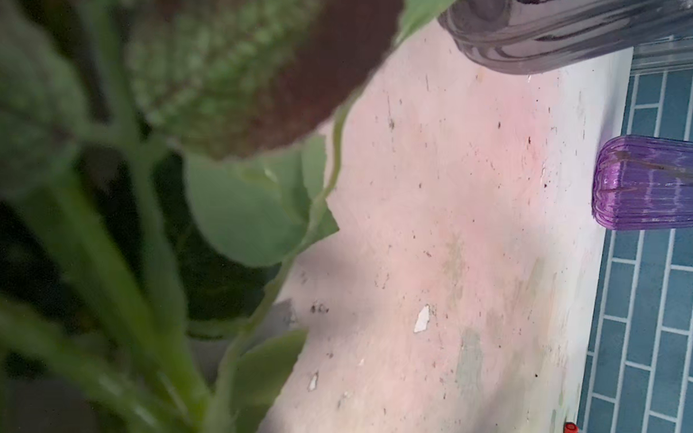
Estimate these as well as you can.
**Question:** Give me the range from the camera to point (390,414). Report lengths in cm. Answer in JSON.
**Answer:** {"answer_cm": 14.3}

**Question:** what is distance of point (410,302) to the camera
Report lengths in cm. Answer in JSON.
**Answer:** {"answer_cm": 14.8}

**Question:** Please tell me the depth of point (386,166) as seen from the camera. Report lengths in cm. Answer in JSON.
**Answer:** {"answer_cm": 12.9}

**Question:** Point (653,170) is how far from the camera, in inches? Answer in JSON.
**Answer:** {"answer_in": 15.1}

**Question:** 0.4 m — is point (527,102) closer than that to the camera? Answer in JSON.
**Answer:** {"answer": true}

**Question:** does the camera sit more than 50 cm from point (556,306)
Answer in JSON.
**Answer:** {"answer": false}

